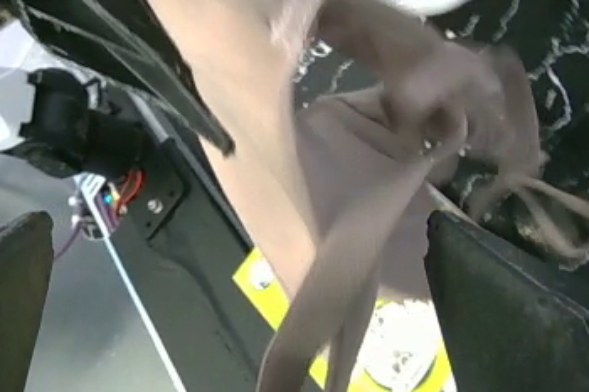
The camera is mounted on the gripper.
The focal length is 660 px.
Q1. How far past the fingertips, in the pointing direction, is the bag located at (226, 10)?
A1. 0.050 metres.

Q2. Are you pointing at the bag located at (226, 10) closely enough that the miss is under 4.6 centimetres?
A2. Yes.

